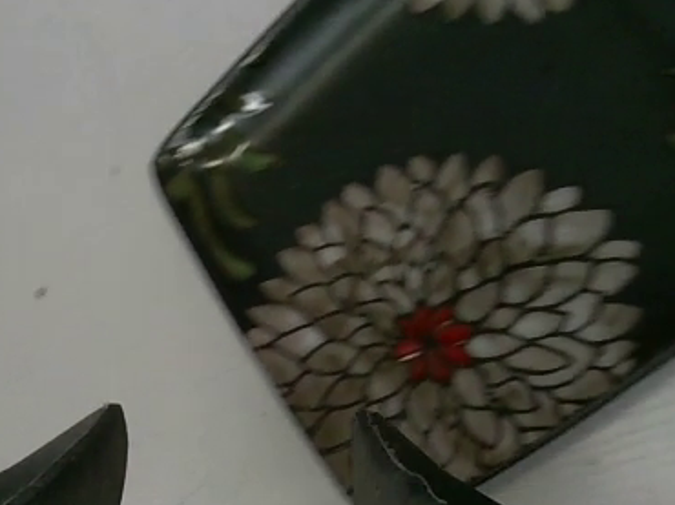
the black floral plate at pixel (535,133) left-right offset from the fingertips	0.098 m to the right
end effector to the black floral plate axial	0.131 m
